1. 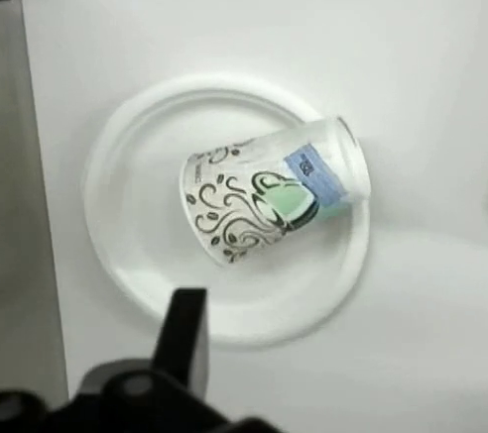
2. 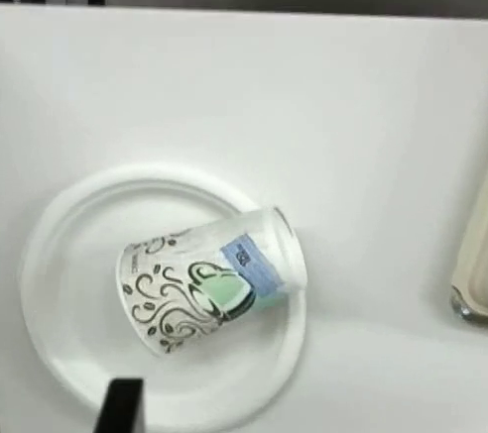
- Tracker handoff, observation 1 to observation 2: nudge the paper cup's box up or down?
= down
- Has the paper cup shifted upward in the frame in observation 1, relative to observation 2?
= yes
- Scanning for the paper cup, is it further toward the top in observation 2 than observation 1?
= no
